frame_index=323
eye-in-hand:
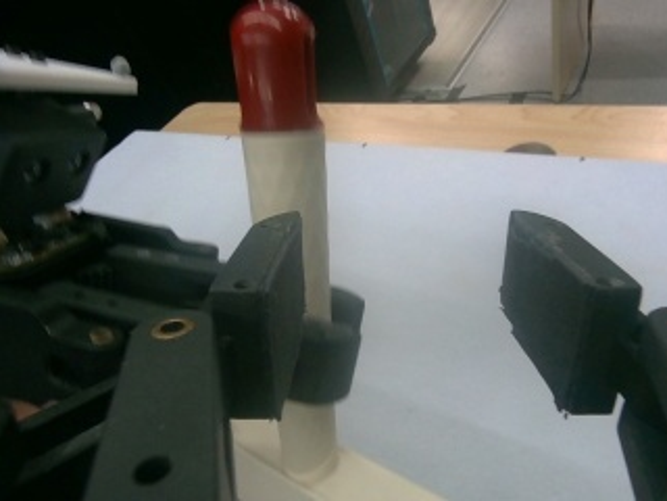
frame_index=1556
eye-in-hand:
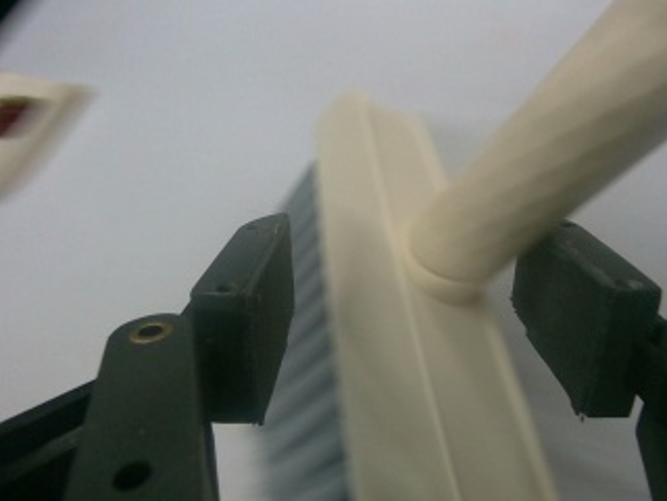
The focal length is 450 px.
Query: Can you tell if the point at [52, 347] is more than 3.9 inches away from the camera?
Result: Yes.
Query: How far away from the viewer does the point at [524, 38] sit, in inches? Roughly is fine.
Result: 7
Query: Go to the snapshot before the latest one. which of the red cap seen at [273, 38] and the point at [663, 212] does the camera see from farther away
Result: point at [663, 212]
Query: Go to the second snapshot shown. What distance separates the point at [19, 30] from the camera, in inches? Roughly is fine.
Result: 20
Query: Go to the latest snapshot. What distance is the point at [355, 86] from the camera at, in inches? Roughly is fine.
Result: 9
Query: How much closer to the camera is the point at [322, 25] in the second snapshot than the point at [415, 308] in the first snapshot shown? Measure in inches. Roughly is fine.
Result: 2
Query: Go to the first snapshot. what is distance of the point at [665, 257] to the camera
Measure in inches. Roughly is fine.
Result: 10
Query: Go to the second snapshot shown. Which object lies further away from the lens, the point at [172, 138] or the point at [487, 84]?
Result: point at [172, 138]
